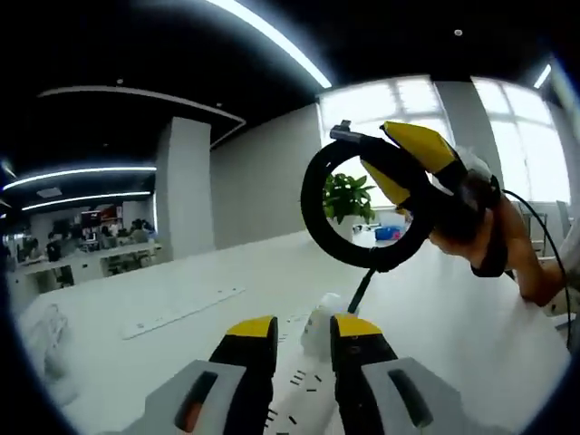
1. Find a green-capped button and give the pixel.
I don't see a green-capped button.
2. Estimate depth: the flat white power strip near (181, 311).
Approximately 0.283 m
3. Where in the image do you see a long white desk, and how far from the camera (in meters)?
(227, 272), 0.551 m
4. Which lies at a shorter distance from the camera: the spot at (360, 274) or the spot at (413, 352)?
The spot at (413, 352)
